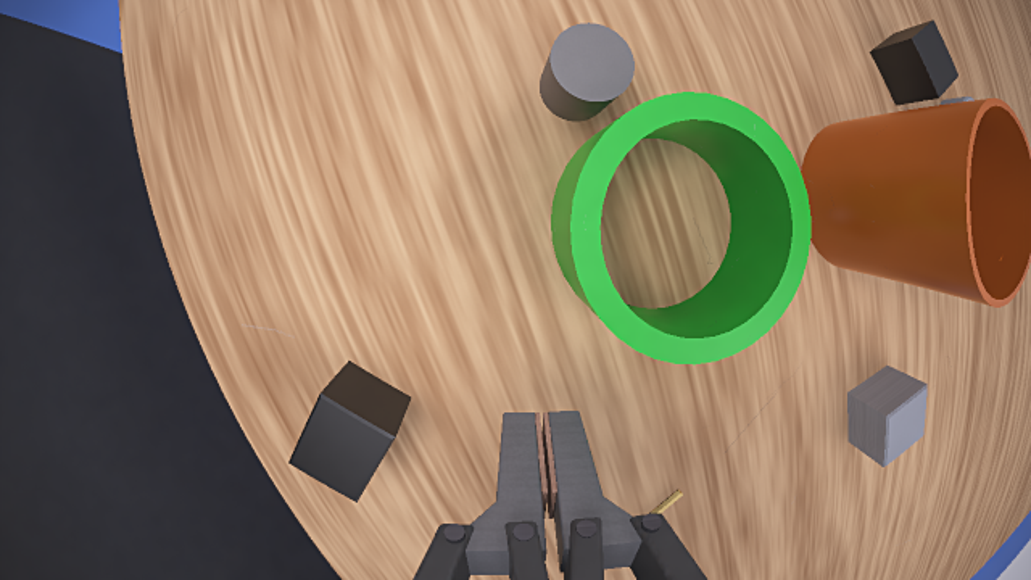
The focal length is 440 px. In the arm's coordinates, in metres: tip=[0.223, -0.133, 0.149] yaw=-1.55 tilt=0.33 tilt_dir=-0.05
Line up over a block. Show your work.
Block: at (350, 430)
Where the gripper would land: (524, 353)
Gap right in the image ≈ -0.068 m
Gap up in the image ≈ -0.017 m
Image right, in the arm's axes = (cos(yaw), sin(yaw)) = (cos(-1.55), sin(-1.55)) = (0.021, -1.000)
Image up, in the arm's axes = (-sin(yaw), cos(yaw)) = (1.000, 0.021)
Move = gap right * image right + gap up * image up = -0.068 * (0.021, -1.000) + (-0.017) * (1.000, 0.021) = (-0.018, 0.068) m
New position = tip + move = (0.223, -0.133) + (-0.018, 0.068) = (0.205, -0.065) m
Length of the move = sqrt((-0.018)^2 + 0.068^2) = 0.070 m
Lined up already (within 0.02 m)? 0.070 >= 0.02, so no
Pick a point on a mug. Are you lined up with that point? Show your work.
Mug: at (920, 198)
Where the gripper would land: (524, 353)
Gap right in the image ≈ 0.141 m
Gap up in the image ≈ 0.074 m
Image right, in the arm's axes = (cos(yaw), sin(yaw)) = (cos(-1.55), sin(-1.55)) = (0.021, -1.000)
Image up, in the arm's axes = (-sin(yaw), cos(yaw)) = (1.000, 0.021)
Move = gap right * image right + gap up * image up = 0.141 * (0.021, -1.000) + 0.074 * (1.000, 0.021) = (0.077, -0.139) m
New position = tip + move = (0.223, -0.133) + (0.077, -0.139) = (0.300, -0.272) m
Length of the move = sqrt(0.077^2 + (-0.139)^2) = 0.159 m
Lined up (within 0.02 m)? 0.159 >= 0.02, so no
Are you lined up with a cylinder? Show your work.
Cylinder: at (585, 71)
Where the gripper would land: (524, 353)
Gap right in the image ≈ 0.020 m
Gap up in the image ≈ 0.112 m
Image right, in the arm's axes = (cos(yaw), sin(yaw)) = (cos(-1.55), sin(-1.55)) = (0.021, -1.000)
Image up, in the arm's axes = (-sin(yaw), cos(yaw)) = (1.000, 0.021)
Move = gap right * image right + gap up * image up = 0.020 * (0.021, -1.000) + 0.112 * (1.000, 0.021) = (0.112, -0.018) m
New position = tip + move = (0.223, -0.133) + (0.112, -0.018) = (0.335, -0.151) m
Length of the move = sqrt(0.112^2 + (-0.018)^2) = 0.113 m
Lined up (within 0.02 m)? 0.113 >= 0.02, so no
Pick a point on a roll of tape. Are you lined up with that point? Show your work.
Roll of tape: at (754, 232)
Where the gripper would land: (524, 353)
Gap right in the image ≈ 0.098 m
Gap up in the image ≈ 0.055 m
Image right, in the arm's axes = (cos(yaw), sin(yaw)) = (cos(-1.55), sin(-1.55)) = (0.021, -1.000)
Image up, in the arm's axes = (-sin(yaw), cos(yaw)) = (1.000, 0.021)
Move = gap right * image right + gap up * image up = 0.098 * (0.021, -1.000) + 0.055 * (1.000, 0.021) = (0.057, -0.097) m
New position = tip + move = (0.223, -0.133) + (0.057, -0.097) = (0.280, -0.230) m
Length of the move = sqrt(0.057^2 + (-0.097)^2) = 0.113 m
Lined up (within 0.02 m)? 0.113 >= 0.02, so no
